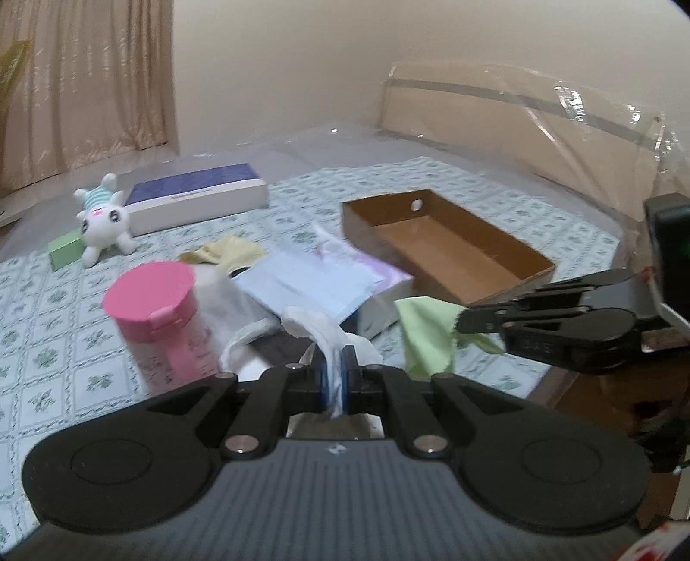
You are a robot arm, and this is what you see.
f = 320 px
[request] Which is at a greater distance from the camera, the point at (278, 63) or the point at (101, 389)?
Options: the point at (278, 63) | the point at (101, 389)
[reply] the point at (278, 63)
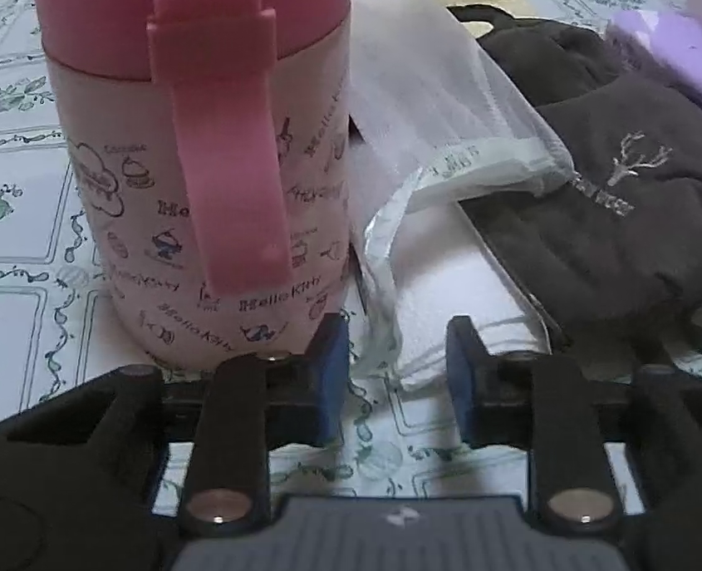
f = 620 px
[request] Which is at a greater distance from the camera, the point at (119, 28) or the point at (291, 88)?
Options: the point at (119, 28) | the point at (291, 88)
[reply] the point at (291, 88)
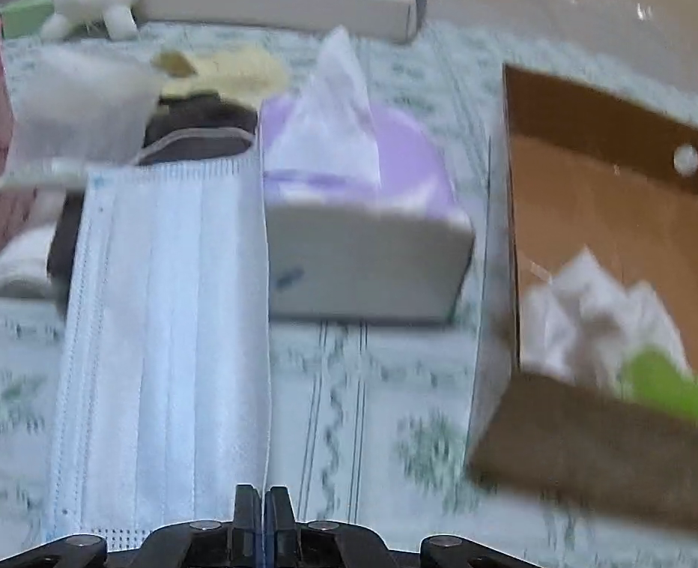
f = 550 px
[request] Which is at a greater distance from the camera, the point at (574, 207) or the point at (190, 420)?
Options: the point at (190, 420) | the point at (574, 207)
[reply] the point at (574, 207)
